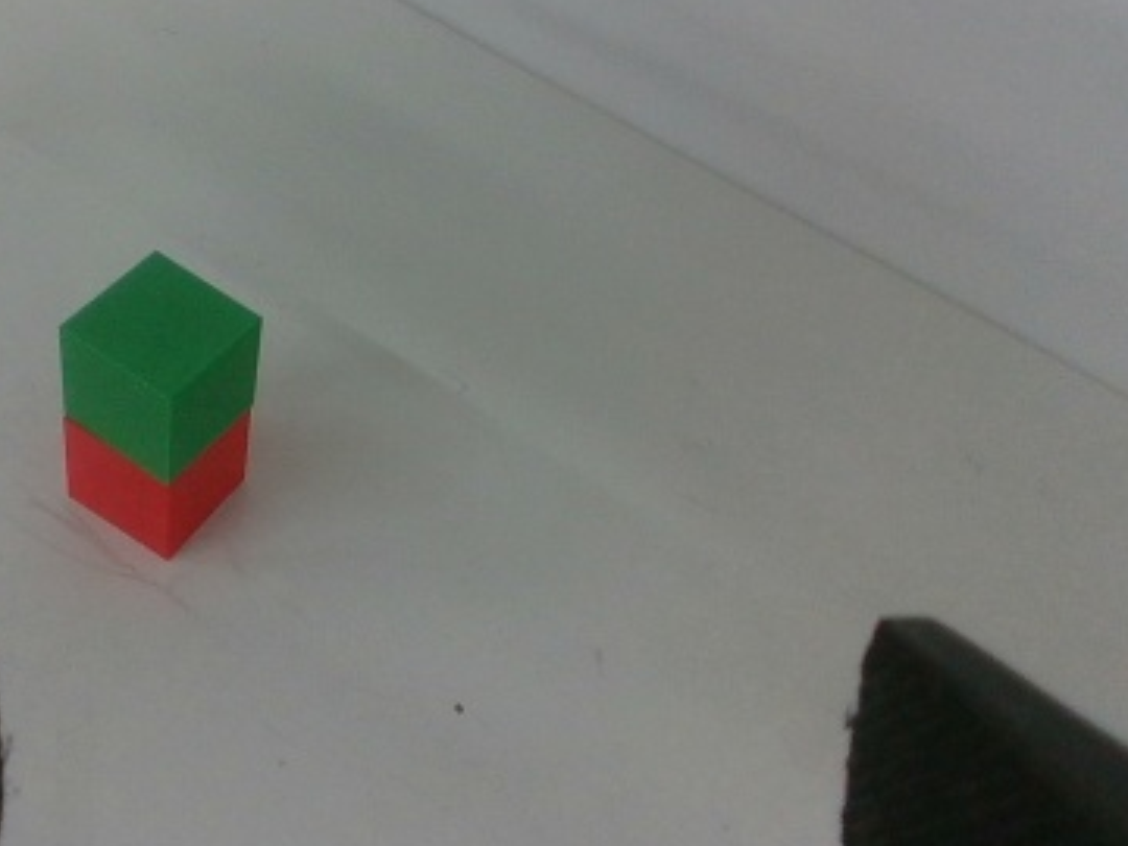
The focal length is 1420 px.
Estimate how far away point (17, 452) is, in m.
0.557
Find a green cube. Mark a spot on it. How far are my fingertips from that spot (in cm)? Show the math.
Where the fingertips would meet: pixel (436, 706), depth ≈ 11.9 cm
Green cube: pixel (158, 346), depth ≈ 47.5 cm
Forward = object depth − fingertip depth = 47.5 − 11.9 = 35.6 cm
Right of the fingertips ≈ -7.4 cm
Down from the fingertips ≈ -2.6 cm
Total distance = √(forward² + right² + down²) = √(35.6² + (-7.4)² + (-2.6)²) = 36.5 cm
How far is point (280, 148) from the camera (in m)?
0.679
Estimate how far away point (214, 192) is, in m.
0.654
